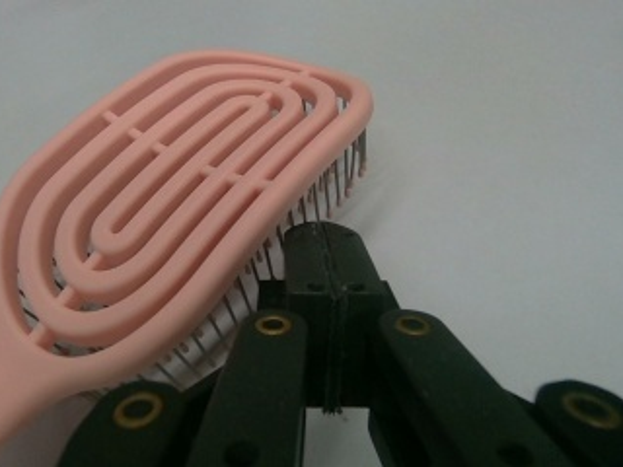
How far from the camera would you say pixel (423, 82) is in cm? 18.0
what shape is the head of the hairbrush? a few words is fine a rounded, elongated oval
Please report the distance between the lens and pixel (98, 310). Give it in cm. 8.0
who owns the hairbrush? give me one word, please unknown
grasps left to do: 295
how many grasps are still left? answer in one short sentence there are 295 grasps left to do.
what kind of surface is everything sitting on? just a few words a plain, pale surface
